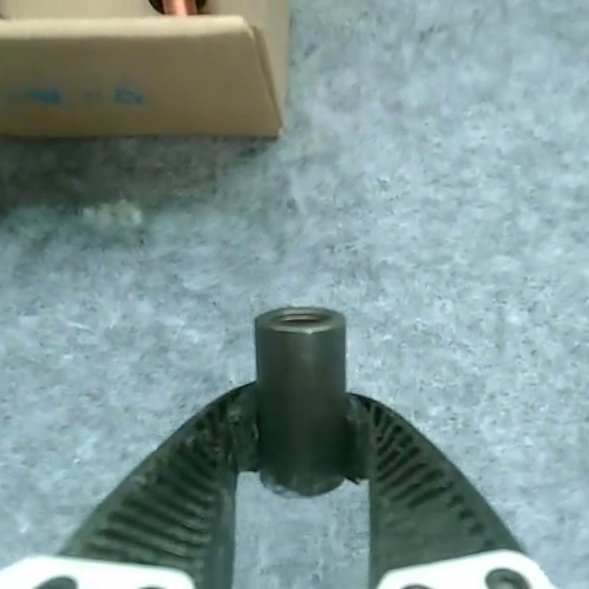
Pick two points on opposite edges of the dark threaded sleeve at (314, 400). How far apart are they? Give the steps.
True size ≈ 1.9 cm
Edge pixels: (257, 404), (348, 398)
Apparent size = √((348 - 257)² + (404 - 398)²) = 91 px
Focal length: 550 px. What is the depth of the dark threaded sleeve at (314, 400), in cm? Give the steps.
Depth = focal length × true size / apparent size = 550 × 1.9 / 91 = 11.5 cm
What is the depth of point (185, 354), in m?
0.162
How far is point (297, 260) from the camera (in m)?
0.166
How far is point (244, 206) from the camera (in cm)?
16.9
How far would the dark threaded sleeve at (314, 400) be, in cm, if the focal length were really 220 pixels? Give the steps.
Depth = focal length × true size / apparent size = 220 × 1.9 / 91 = 4.6 cm
